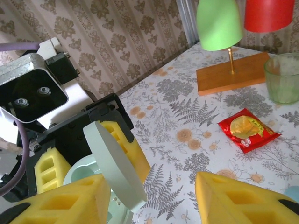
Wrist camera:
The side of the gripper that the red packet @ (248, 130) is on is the right.
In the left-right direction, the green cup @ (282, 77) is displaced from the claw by 26 centimeters to the right.
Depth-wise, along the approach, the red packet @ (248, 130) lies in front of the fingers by 26 centimeters.
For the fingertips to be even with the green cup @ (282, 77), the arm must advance 28 centimeters.
